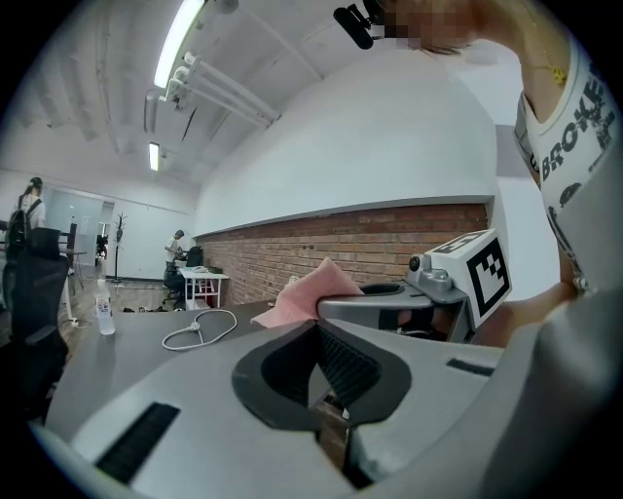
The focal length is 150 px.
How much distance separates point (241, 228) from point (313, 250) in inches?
50.92

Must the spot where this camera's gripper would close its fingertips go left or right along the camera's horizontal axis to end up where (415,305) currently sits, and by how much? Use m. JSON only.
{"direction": "right", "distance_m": 0.068}

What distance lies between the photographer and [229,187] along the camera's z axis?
7.045 feet

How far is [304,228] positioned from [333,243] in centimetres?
30.8

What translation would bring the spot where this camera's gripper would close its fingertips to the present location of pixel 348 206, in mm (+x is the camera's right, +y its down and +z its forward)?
(202, -293, 713)

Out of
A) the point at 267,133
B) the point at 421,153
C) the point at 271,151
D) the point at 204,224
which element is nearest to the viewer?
the point at 421,153

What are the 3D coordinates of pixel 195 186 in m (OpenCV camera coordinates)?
(-3.933, -2.050, 3.982)

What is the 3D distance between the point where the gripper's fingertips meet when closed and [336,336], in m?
0.03

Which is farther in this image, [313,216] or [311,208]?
[313,216]

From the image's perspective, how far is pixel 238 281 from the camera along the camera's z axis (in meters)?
1.84

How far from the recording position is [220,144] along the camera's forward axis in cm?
243.1

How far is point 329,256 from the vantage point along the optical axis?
40.48 inches

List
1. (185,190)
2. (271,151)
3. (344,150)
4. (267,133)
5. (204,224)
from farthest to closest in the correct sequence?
(185,190)
(204,224)
(267,133)
(271,151)
(344,150)

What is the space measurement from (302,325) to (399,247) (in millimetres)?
826

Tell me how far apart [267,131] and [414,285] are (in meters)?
2.34

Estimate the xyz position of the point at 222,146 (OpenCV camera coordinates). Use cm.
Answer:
(-190.8, -215.3, 248.9)

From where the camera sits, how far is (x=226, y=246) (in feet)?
7.29

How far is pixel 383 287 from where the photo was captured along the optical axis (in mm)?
156

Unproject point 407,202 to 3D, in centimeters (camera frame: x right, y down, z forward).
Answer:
(48.8, -23.1, 65.7)

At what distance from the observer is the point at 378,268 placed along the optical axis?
0.81 m

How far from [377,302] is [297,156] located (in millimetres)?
1359

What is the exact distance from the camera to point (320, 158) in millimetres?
991

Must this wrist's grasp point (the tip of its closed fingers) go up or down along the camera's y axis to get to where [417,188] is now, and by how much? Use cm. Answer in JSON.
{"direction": "up", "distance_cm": 33.8}

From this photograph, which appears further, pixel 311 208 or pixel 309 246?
pixel 309 246

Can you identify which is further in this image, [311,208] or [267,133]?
[267,133]

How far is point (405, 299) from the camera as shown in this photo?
0.327 ft

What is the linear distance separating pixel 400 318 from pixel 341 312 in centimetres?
4.7
